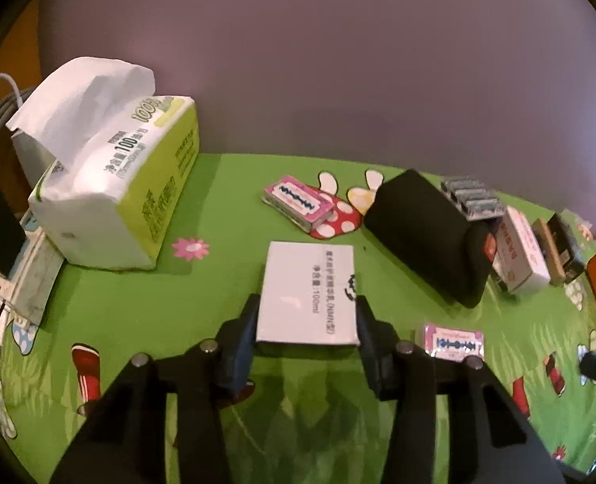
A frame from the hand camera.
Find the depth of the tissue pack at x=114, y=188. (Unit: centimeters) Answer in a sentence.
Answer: That's 9.6 centimeters.
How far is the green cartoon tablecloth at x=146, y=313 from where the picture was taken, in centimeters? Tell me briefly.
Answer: About 12.6 centimeters from the camera.
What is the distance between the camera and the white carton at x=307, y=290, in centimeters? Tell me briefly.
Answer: About 11.8 centimeters.
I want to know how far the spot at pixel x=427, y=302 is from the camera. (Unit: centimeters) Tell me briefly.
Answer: Depth: 14.9 centimeters.
